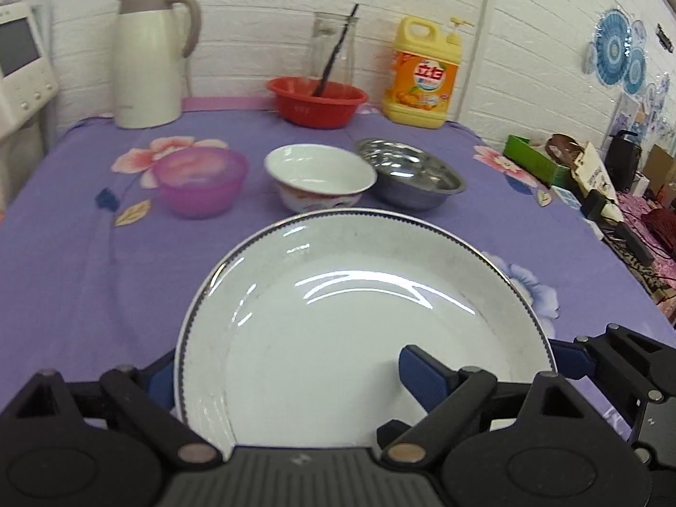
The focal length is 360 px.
- To tow the pink plastic bowl at (185, 172) further from the centre of the photo, which side of it should the rope be tied to, left or right?
= left
- Would you need to subtract from the pink plastic bowl at (185, 172)'s x-coordinate to reach the centre's x?
= no
